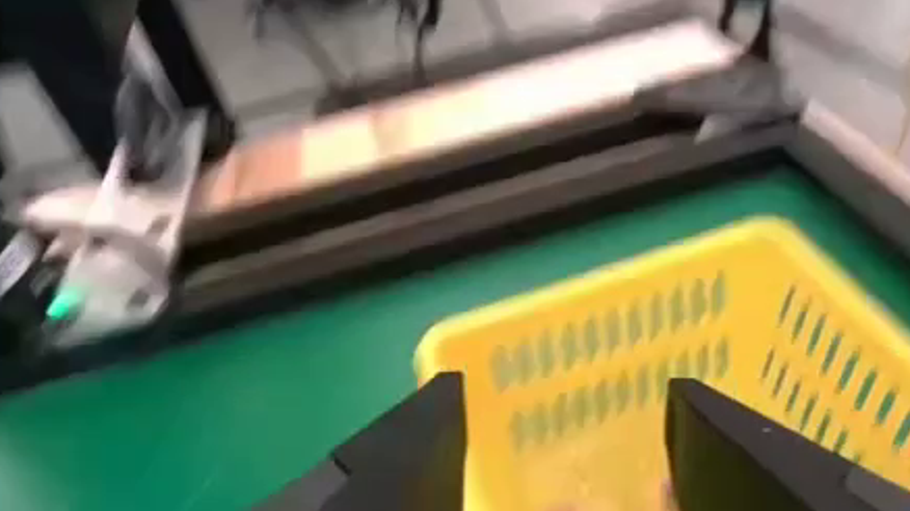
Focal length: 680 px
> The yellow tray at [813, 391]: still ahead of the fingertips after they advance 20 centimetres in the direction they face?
Nope.
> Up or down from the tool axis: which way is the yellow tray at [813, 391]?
Down.
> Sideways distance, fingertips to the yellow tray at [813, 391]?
7.3 centimetres right.
